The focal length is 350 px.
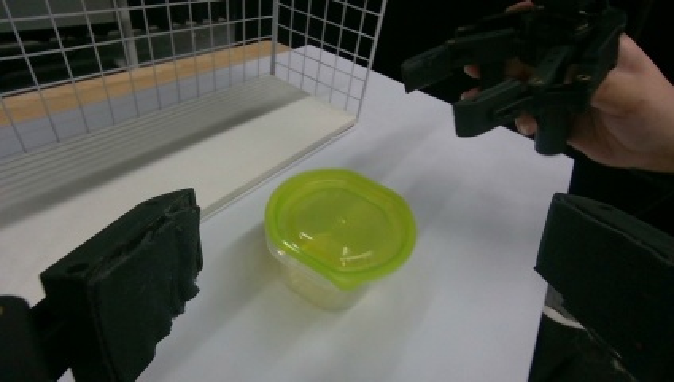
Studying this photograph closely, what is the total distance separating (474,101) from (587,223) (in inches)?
5.05

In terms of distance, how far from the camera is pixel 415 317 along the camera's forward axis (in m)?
0.26

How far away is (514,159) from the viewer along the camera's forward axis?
0.47 metres

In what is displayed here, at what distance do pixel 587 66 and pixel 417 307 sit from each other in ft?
0.63

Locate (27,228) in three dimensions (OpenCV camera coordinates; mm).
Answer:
(-215, 27, 238)

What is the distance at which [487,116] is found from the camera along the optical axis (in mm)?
189

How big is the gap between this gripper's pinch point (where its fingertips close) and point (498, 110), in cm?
11.9

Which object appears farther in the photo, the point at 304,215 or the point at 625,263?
the point at 304,215

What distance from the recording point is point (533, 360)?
0.826 feet

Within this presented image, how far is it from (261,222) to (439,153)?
257 millimetres

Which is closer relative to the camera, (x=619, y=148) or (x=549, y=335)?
(x=619, y=148)

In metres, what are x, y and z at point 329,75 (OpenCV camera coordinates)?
(-0.009, -0.187, 0.561)

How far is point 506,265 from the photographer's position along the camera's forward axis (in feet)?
1.04

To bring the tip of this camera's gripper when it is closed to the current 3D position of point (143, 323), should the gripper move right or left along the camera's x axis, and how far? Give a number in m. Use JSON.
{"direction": "left", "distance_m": 0.048}

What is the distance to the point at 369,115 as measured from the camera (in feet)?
1.61

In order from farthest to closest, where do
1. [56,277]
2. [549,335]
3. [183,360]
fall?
1. [549,335]
2. [183,360]
3. [56,277]

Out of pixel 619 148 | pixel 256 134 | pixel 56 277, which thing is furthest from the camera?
pixel 256 134

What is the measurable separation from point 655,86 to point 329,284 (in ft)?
0.79

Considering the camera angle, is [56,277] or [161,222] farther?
[161,222]

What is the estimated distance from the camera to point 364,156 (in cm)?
41.0

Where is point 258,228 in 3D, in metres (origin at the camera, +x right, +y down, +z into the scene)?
(-0.066, 0.033, 0.297)

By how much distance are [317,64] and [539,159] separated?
0.38 meters

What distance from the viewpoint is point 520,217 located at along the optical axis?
375mm

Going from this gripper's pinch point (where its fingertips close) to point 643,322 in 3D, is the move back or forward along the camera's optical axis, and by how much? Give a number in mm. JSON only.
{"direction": "back", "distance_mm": 49}

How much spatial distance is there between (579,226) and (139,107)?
0.42 metres

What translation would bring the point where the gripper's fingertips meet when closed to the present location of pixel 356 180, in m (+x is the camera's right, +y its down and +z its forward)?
(0.006, -0.014, 0.160)

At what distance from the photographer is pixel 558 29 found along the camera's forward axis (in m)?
0.21
